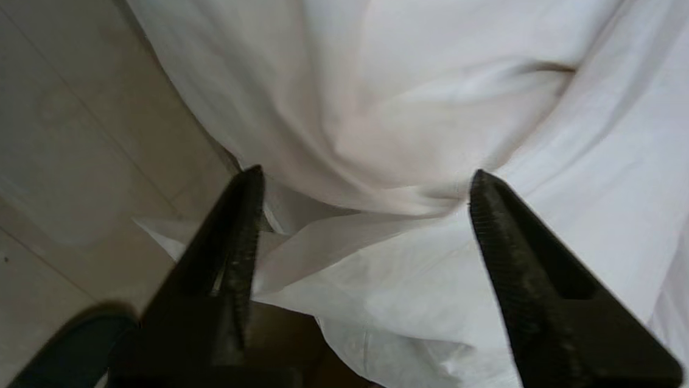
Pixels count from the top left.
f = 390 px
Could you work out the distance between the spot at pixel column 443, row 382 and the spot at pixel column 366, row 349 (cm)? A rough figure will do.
Approximately 7 centimetres
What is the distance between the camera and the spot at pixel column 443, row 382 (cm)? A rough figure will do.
Approximately 26 centimetres
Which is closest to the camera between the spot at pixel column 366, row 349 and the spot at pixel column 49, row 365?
The spot at pixel column 366, row 349
